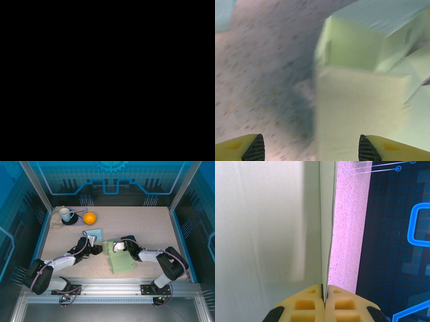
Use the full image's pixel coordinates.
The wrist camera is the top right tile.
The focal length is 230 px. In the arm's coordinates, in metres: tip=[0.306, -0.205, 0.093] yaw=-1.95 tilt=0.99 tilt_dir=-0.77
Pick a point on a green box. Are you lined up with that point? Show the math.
Green box: at (367, 98)
Where the gripper would land if it went straight down: (254, 152)
Gap right in the image ≈ 0.023 m
Gap up in the image ≈ 0.021 m
Image right, in the arm's axes = (cos(yaw), sin(yaw)) = (cos(-1.95), sin(-1.95)) = (-0.370, -0.929)
Image up, in the arm's axes = (-sin(yaw), cos(yaw)) = (0.929, -0.370)
Move = gap right * image right + gap up * image up = 0.023 * (-0.370, -0.929) + 0.021 * (0.929, -0.370) = (0.011, -0.029) m
New position = tip + move = (0.306, -0.205) + (0.011, -0.029) = (0.317, -0.234) m
Length of the move = sqrt(0.011^2 + (-0.029)^2) = 0.031 m
Lined up (within 0.02 m)? 0.031 >= 0.02, so no
